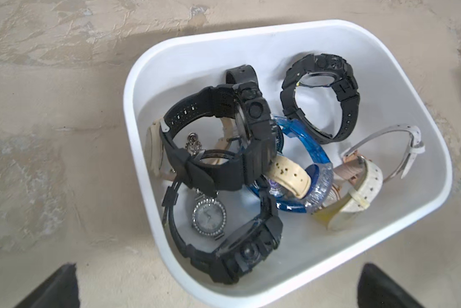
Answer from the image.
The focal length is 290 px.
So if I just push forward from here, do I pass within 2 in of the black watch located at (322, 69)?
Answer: No.
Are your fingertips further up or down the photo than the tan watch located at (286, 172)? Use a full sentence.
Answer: In the photo, the fingertips appear further down.
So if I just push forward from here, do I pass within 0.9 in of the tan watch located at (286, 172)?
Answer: No.
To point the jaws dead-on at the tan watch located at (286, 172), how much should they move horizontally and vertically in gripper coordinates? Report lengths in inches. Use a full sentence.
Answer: To line the gripper up with the tan watch located at (286, 172) in its own frame, it should move 1.7 in to the right and 1.2 in down.
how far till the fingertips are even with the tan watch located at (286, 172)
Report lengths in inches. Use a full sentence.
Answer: The gripper's remaining advance to be level with the tan watch located at (286, 172) is 3.6 in.
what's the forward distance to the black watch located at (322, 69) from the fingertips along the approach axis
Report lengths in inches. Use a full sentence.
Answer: In the gripper's forward direction, the gap from the tips to the black watch located at (322, 69) measures 7.1 in.
